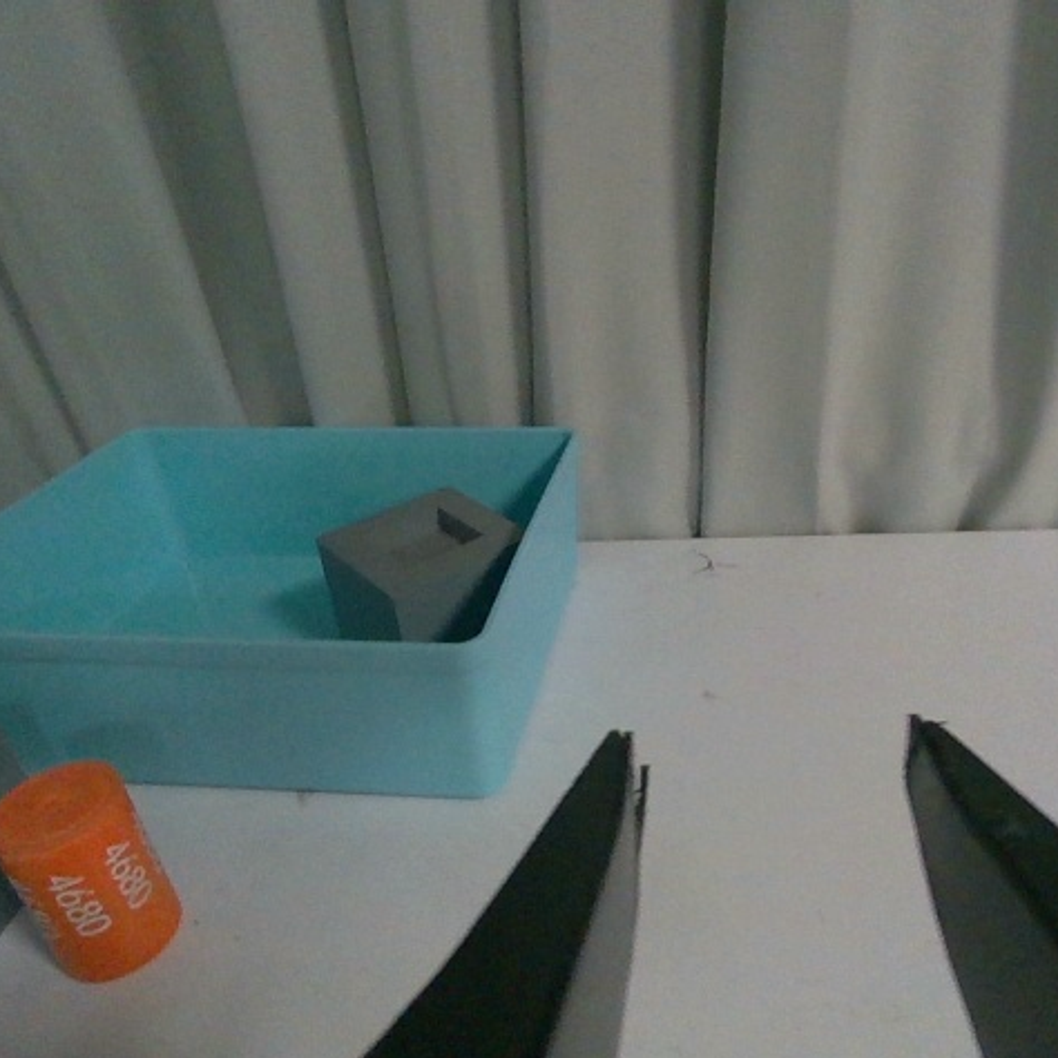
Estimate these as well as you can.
For someone standing behind the camera and looking the same way, is the box at pixel x=141, y=614 to their right or left? left
In photo terms, if a rope tied to the orange cylinder at pixel x=63, y=835 is pulled rightwards, does the orange cylinder at pixel x=63, y=835 move away from the centre or toward the centre? toward the centre
Zoomed in at the top of this image and scrolling down, which of the orange cylinder at pixel x=63, y=835 or the recessed cube at pixel x=416, y=570 comes into view first? the recessed cube
To bring the orange cylinder at pixel x=63, y=835 horizontally closer to the recessed cube at pixel x=416, y=570, is moving it rightward in the image the wrong way? no
If air were blown at the box at pixel x=141, y=614 from the photo's middle outward, which way would the box at pixel x=141, y=614 be pushed, left or right? left
